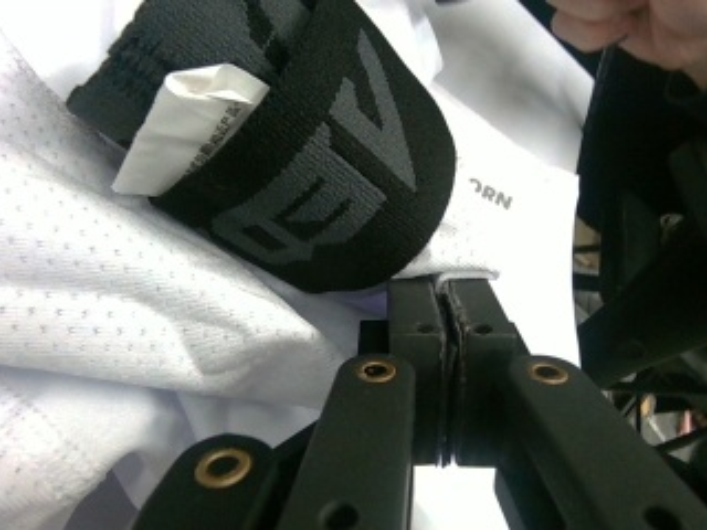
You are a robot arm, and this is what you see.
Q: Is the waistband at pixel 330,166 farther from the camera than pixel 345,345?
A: No.
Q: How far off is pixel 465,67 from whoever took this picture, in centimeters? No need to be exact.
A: 25 centimeters.
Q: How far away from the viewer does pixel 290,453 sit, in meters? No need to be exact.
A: 0.06 meters.
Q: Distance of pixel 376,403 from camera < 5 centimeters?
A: No.
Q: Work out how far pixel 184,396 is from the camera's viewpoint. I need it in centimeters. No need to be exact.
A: 10 centimeters.
